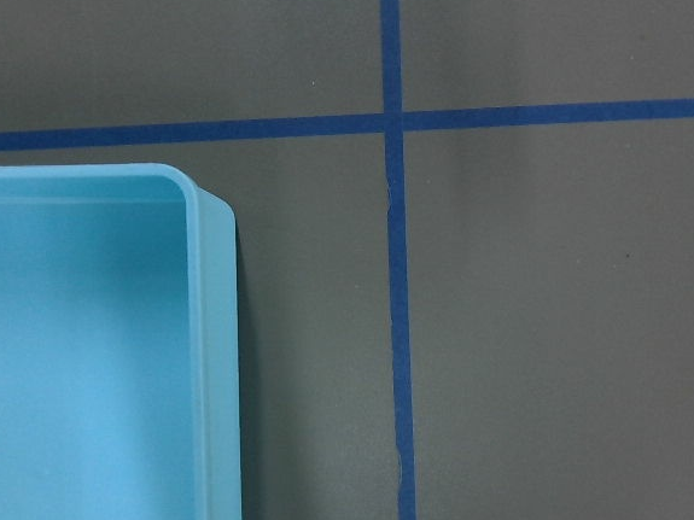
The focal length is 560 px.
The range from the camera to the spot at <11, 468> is 0.320 metres.
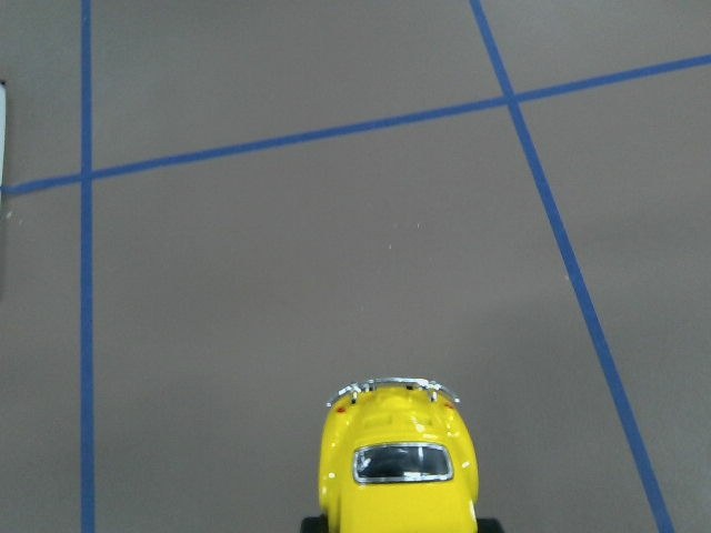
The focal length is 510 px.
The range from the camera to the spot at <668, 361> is 0.386 metres.
